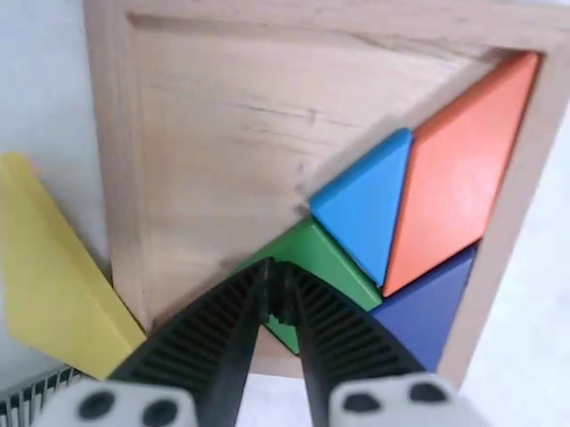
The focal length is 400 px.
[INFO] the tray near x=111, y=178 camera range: 0.12 metres.
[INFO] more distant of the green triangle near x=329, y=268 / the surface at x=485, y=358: The surface at x=485, y=358.
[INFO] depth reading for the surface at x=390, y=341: 0.09 metres.
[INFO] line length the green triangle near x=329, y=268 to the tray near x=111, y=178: 0.07 metres.
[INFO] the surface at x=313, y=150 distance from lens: 0.11 metres.
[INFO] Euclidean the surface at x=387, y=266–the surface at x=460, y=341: 0.04 metres.
